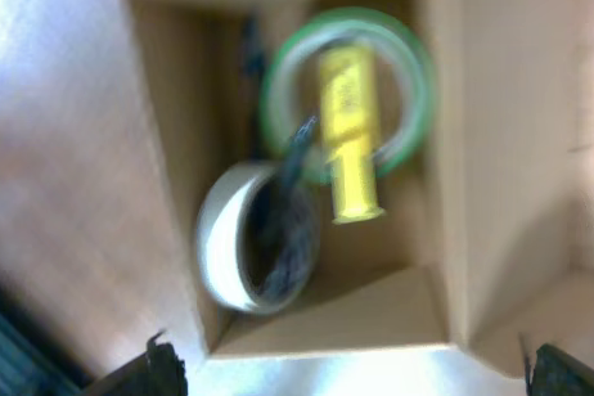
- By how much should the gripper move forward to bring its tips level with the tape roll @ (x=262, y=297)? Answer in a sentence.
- The remaining forward travel before the fingers are even with the tape roll @ (x=262, y=297) is 13.2 cm.
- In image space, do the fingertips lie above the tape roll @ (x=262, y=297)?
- No.
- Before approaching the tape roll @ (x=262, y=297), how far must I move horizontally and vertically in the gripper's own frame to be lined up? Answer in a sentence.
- Move the gripper 5.7 cm to the left and 7.8 cm down.
